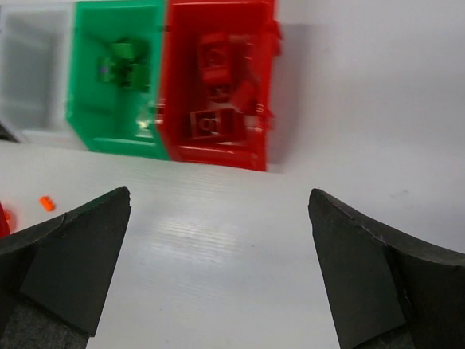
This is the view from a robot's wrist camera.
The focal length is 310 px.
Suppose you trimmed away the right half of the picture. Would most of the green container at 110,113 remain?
Yes
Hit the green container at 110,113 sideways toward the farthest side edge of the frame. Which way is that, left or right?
Right
